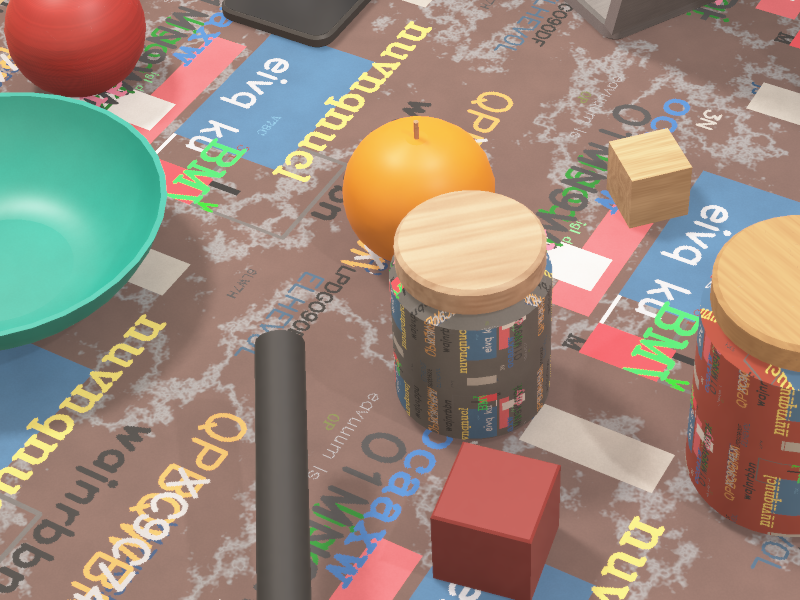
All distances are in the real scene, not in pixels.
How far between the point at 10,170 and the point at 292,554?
32.9 cm

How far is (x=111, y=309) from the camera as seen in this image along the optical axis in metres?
0.935

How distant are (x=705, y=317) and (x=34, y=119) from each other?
39.2cm

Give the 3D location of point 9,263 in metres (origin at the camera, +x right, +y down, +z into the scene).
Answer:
(-0.197, -0.018, 0.955)

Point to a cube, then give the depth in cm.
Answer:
[495,521], 77.9 cm

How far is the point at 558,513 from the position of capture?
82.0cm

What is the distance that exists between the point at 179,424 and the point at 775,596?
281 millimetres

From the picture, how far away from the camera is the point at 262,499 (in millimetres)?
773

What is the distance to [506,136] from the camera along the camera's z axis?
1.015 metres

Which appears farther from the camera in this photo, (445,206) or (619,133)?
(619,133)

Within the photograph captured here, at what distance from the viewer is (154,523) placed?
0.840 meters

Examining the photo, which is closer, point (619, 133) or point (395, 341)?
point (395, 341)

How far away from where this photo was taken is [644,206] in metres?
0.953

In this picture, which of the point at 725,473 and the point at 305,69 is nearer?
the point at 725,473

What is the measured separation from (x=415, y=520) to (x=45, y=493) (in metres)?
0.168

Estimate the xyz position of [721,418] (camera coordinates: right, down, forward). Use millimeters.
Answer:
(133, 49, 785)

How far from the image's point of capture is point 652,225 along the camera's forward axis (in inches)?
37.87

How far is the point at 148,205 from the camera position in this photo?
3.091 feet
